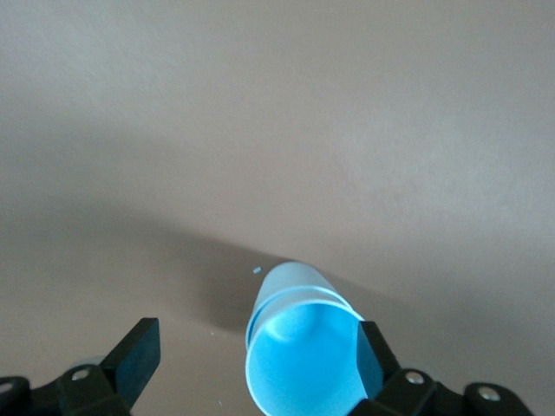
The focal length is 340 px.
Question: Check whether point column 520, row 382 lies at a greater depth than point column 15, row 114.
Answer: Yes

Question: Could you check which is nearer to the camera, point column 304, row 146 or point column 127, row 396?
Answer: point column 127, row 396

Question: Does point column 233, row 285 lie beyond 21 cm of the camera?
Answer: Yes

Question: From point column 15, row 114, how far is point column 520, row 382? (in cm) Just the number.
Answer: 51.0

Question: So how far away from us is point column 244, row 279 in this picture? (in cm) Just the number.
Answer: 29.6

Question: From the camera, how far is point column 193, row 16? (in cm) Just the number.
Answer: 26.0

